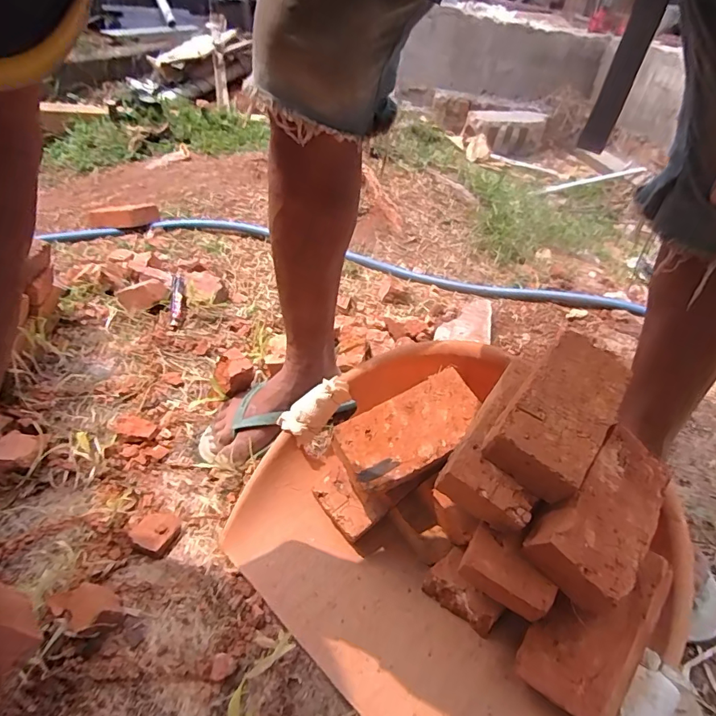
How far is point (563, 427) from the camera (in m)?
0.394
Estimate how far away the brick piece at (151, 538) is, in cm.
52.3
